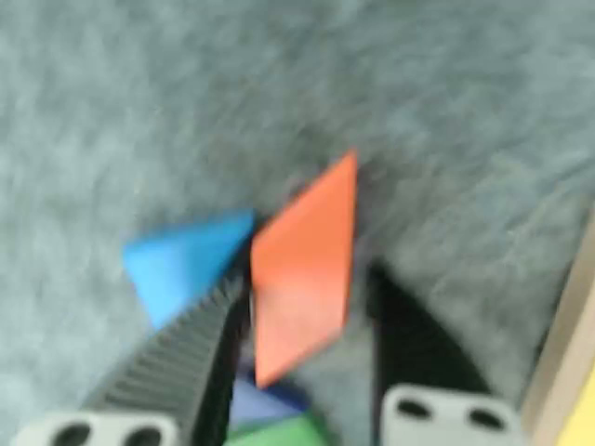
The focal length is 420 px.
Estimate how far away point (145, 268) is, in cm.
10.4
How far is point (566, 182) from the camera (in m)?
0.104
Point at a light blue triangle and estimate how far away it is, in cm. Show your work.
Location: (181, 265)
Edges: (135, 289), (253, 229)
Size in the image = sqrt((253 - 135)^2 + (289 - 229)^2) = 132 px
Physical size ≈ 3.3 cm
Distance from the camera = focal length * physical size / size in the image = 420 * 3.3 / 132 = 10.5 cm
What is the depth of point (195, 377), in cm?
8.1
